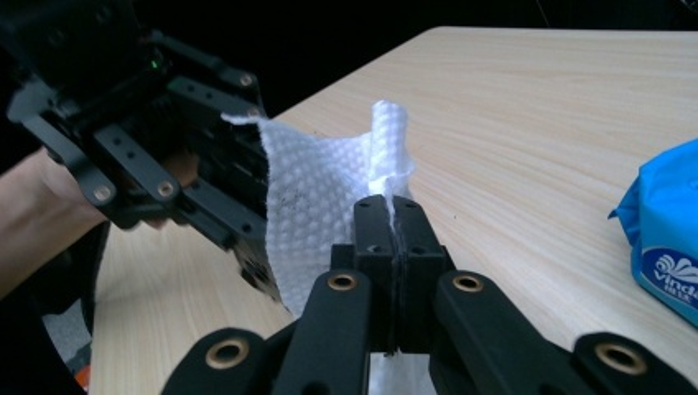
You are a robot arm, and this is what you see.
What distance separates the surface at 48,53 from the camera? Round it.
13 centimeters
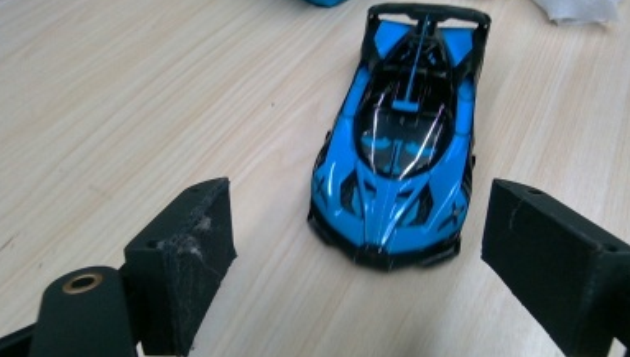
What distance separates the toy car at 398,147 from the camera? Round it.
16 centimeters
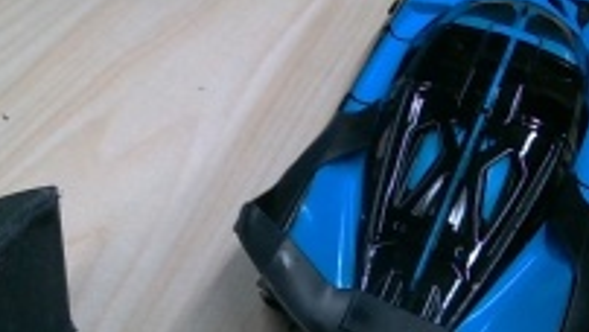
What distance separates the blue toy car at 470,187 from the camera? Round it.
13 centimeters
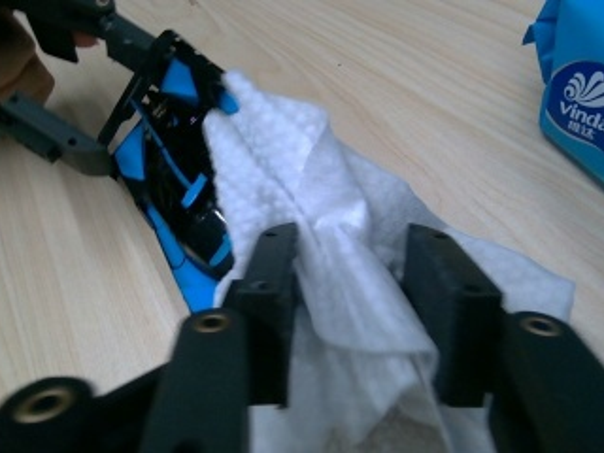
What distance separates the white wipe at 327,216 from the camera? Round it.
10 centimeters
